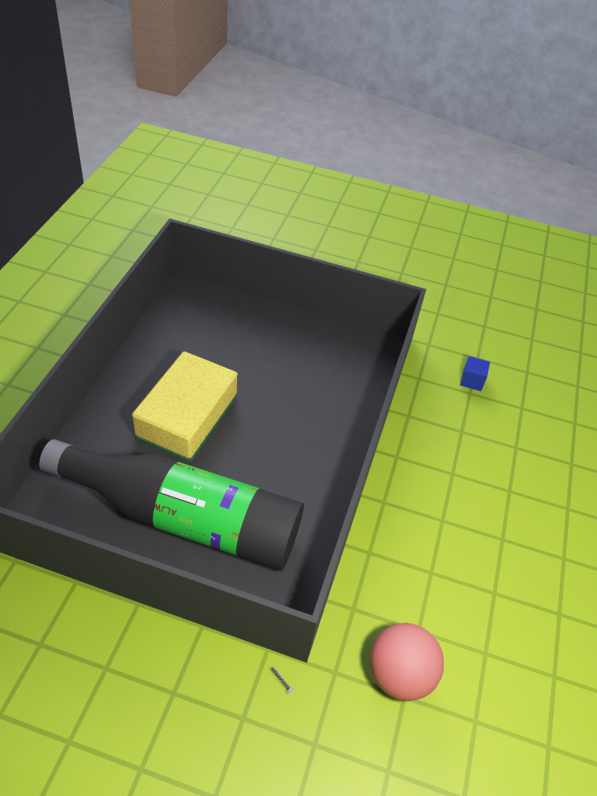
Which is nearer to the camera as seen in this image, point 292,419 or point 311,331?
point 292,419

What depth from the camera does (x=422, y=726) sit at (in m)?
0.560

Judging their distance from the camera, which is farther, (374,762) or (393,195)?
(393,195)

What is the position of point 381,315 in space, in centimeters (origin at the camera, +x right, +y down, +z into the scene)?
(9.4, -9.3, 82.6)

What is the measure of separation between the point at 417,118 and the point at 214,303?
243.9cm

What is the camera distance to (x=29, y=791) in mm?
509

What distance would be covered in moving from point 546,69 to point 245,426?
97.90 inches

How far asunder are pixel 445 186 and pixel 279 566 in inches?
91.53

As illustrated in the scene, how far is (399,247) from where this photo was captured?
95.3 centimetres

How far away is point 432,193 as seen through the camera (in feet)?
8.628

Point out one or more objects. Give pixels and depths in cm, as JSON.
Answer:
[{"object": "cube", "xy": [475, 373], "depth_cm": 78.0}, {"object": "bottle", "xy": [186, 501], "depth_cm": 60.4}]

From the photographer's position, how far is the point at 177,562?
24.76 inches

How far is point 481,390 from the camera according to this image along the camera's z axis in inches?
31.29

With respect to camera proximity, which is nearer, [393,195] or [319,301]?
[319,301]

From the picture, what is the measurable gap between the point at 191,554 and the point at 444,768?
0.261 m

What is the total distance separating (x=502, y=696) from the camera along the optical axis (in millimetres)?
580

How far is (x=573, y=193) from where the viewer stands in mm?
2706

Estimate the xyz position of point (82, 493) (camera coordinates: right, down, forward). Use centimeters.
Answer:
(-19.7, 8.7, 66.6)
